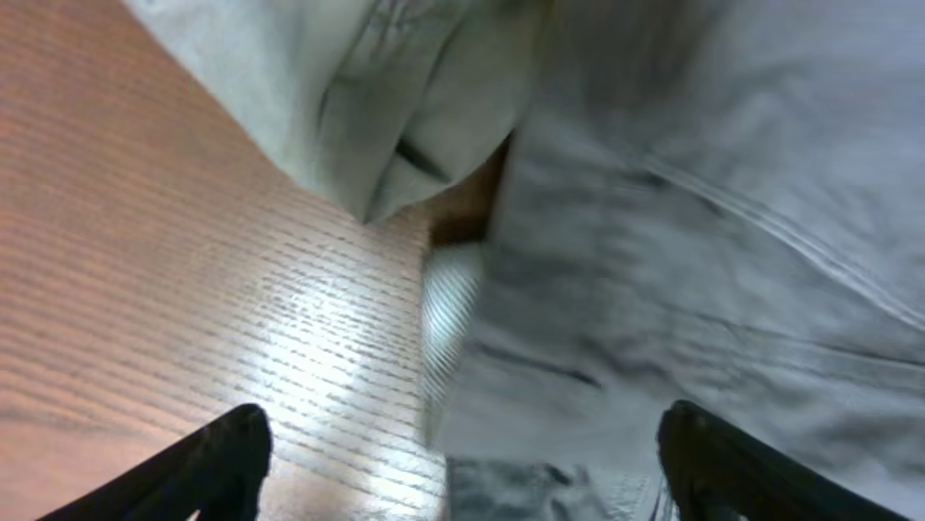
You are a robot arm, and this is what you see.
Operator: Along the approach axis, how far is the grey cloth at <704, 274> ahead of the jaws?
A. 56 millimetres B. 111 millimetres
Robot: B
Operator: Estimate the left/right move needed to align the gripper with the grey cloth at <704, 274>.
A. 105 millimetres to the left B. 105 millimetres to the right
Robot: B
